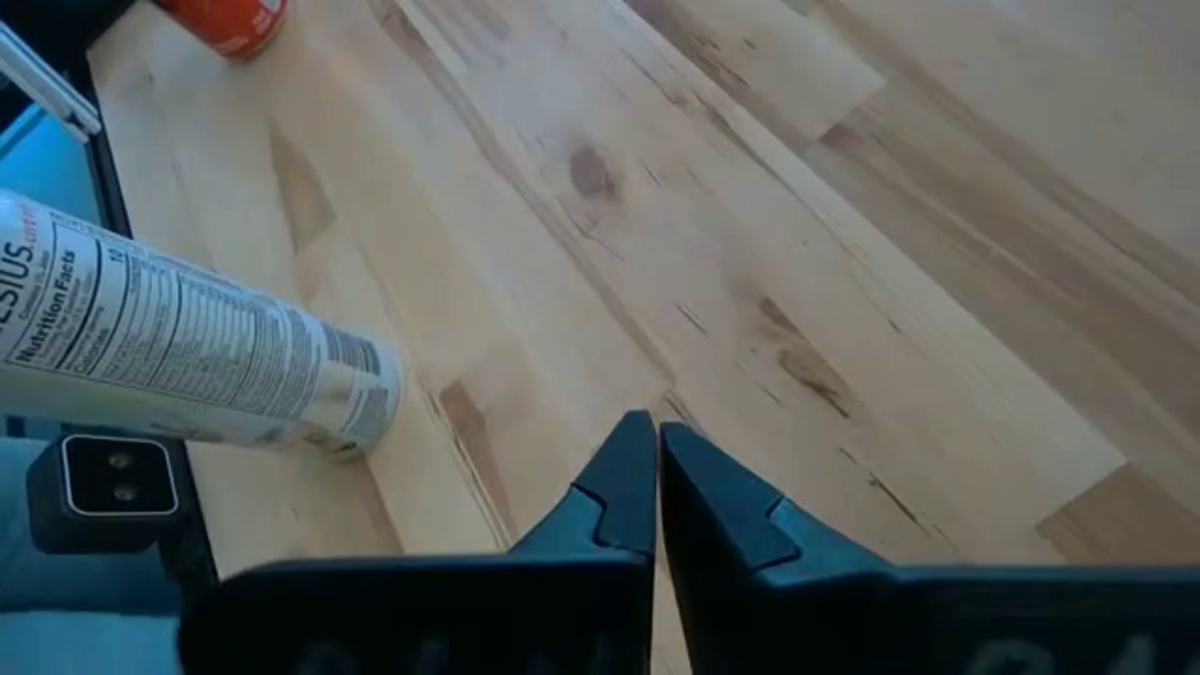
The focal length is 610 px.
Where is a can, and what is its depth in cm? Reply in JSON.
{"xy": [147, 347], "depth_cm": 17.5}
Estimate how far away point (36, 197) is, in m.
0.452
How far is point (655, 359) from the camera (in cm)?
23.2
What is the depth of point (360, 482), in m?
0.266
